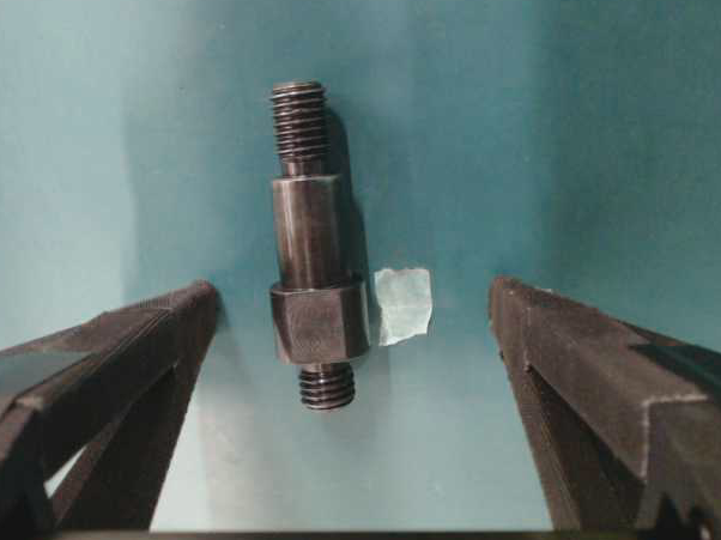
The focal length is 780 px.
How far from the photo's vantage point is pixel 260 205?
160 millimetres

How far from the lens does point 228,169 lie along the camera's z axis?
15.8 cm

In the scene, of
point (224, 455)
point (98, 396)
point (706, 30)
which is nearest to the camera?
point (98, 396)

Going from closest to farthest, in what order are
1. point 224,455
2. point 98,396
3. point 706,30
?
1. point 98,396
2. point 706,30
3. point 224,455

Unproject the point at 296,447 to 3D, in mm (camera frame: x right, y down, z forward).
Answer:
(-14, 39, 172)

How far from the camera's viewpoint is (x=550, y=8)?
148 millimetres

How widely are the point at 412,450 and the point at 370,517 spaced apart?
1.9 cm

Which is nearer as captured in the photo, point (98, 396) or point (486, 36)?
point (98, 396)

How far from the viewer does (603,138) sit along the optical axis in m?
0.153

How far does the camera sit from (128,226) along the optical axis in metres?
0.162

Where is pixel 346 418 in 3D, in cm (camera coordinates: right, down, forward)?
(-0.3, 3.3, 17.0)

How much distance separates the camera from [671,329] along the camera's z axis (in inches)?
6.38

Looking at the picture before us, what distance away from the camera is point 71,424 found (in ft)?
0.303

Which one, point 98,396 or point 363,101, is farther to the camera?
point 363,101

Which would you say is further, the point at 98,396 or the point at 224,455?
the point at 224,455

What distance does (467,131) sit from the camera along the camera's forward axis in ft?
0.506

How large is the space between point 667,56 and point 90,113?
0.114 metres

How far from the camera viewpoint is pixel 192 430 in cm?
17.3

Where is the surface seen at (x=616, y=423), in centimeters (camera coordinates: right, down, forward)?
(3.1, 1.9, 9.5)

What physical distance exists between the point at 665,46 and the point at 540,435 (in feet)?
0.255

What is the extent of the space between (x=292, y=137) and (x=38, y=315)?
2.76 inches

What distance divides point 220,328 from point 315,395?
27 millimetres

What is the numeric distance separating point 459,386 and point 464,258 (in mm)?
28
